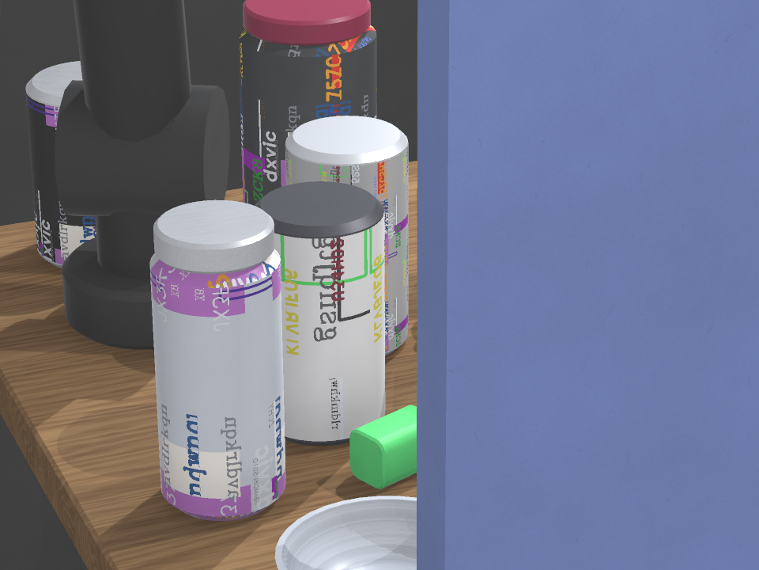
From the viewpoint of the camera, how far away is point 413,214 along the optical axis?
146.5 cm

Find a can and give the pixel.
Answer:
(330,308)

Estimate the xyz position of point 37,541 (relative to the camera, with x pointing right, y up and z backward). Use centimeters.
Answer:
(-26.5, -19.9, -181.0)

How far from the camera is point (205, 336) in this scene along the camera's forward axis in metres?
1.076

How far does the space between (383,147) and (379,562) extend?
255 millimetres

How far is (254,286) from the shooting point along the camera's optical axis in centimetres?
107.3

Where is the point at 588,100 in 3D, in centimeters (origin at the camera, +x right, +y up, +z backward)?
(5.4, 4.8, -60.6)

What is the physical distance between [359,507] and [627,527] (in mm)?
426

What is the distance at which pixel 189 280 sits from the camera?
3.505 ft

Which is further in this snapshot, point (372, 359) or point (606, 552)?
point (372, 359)

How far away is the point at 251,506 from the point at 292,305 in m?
0.105

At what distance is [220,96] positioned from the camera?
4.231ft

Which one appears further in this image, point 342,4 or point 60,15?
point 60,15

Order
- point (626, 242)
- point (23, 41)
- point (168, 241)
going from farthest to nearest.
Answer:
point (23, 41), point (168, 241), point (626, 242)

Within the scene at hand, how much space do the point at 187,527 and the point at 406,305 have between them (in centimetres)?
22.6

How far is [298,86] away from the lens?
1.359 metres

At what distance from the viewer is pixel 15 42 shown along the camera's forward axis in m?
1.645

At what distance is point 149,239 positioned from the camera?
128.5 centimetres
